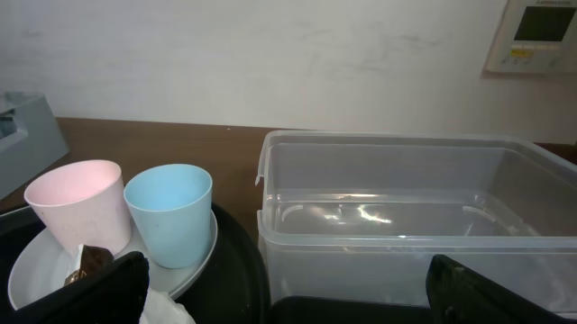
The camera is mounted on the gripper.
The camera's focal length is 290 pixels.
What's the move from fingertips to the round black tray at (x=227, y=297), per gripper axis? (Unit: cm) Leave out the unit. Count right and down and forward as positive.
=> [-5.4, +15.5, +12.0]
How far away along the pointing direction is the pink cup at (x=75, y=211) from the gripper fingertips? (Unit: cm) Leave out the unit.
=> 13.5
how far sideways is the pink cup at (x=75, y=211) from the tool tip
(Unit: cm) Leave out the unit. Positive means right.
=> -18.1
